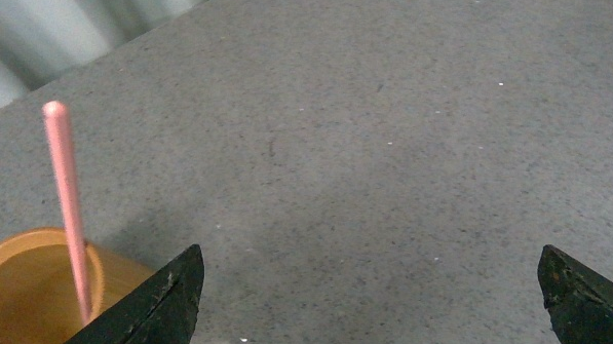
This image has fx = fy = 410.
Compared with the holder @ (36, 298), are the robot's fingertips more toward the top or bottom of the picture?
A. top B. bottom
A
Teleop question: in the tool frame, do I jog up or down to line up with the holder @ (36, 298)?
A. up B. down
B
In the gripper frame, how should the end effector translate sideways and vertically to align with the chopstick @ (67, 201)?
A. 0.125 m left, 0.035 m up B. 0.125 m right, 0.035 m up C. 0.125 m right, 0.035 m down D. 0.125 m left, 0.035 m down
D
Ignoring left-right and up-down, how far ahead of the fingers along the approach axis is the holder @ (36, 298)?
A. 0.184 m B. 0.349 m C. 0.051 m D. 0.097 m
D
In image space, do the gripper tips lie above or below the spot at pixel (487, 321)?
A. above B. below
A
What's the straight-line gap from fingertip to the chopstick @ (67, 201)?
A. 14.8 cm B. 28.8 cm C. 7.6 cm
A
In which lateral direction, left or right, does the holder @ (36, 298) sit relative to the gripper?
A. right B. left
B
